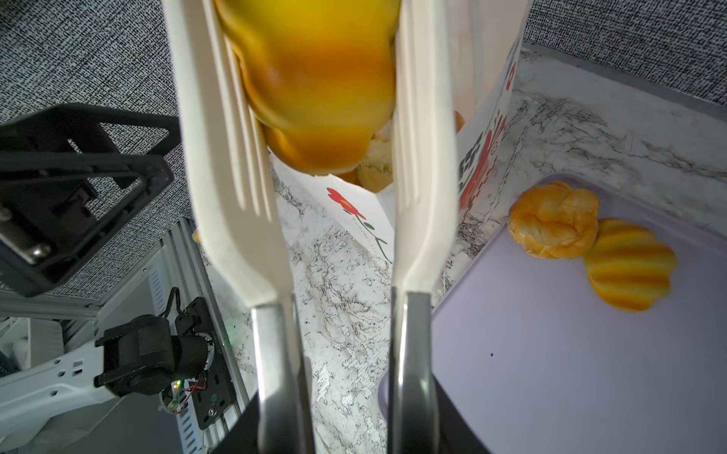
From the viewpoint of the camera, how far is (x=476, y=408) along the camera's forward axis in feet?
0.955

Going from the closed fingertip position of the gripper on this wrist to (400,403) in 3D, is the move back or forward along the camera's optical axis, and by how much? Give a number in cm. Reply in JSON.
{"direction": "back", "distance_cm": 3.7}

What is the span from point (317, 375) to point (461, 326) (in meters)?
0.216

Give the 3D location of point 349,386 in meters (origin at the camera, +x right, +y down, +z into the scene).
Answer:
(-0.006, 0.216, 0.354)

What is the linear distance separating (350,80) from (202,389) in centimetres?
53.1

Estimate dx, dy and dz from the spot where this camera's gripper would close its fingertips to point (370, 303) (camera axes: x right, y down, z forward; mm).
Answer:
(24, 66, 288)

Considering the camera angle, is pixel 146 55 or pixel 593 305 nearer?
pixel 593 305

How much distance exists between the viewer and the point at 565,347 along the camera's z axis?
28.1 centimetres

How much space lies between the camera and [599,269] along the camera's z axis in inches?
10.70

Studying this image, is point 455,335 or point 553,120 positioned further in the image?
point 553,120

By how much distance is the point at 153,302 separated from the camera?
55.7cm

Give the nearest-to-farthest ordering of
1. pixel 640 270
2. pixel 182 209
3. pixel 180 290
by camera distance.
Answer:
pixel 640 270 → pixel 180 290 → pixel 182 209

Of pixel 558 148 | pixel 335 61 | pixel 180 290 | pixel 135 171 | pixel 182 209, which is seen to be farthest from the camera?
pixel 182 209

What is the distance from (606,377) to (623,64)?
1.340 feet

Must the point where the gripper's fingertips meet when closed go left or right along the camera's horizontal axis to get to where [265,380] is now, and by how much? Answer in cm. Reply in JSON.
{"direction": "left", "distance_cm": 2.0}

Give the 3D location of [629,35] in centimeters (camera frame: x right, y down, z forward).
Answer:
(38.4, -24.0, 35.3)

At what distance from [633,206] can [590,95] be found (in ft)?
0.562

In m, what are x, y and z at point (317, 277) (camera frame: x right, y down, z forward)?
(-0.063, 0.090, 0.434)

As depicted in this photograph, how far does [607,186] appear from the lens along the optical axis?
0.316 meters

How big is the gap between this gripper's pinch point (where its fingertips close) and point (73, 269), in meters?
0.159

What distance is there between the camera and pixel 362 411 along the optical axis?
0.336 metres

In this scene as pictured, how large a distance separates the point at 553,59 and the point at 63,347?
1.154 meters

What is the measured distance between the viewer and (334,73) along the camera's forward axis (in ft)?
0.215

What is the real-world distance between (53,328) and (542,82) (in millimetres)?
1125

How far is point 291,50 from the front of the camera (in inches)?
2.44

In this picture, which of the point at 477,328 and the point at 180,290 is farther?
the point at 180,290

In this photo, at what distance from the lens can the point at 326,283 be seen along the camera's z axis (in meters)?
0.422
